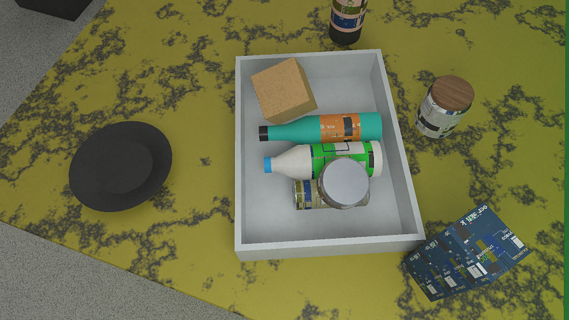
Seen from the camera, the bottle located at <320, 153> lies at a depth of 64.7 cm.
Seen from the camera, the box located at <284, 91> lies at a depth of 62.3 cm.
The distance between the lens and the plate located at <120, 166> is 71.4 cm.
